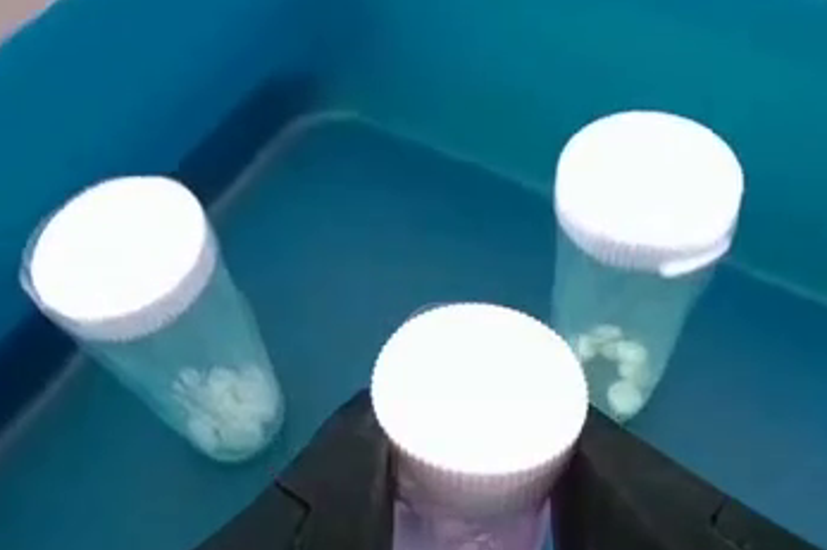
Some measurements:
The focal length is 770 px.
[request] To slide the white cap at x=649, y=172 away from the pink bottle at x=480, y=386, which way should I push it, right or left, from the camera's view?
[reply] Right.
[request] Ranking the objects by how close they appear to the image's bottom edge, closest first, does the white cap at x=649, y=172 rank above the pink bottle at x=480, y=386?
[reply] No.
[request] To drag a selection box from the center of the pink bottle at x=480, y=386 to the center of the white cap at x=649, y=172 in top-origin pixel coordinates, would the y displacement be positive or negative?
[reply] Negative.
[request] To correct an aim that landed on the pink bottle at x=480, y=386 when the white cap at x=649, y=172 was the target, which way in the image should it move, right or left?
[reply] Right.
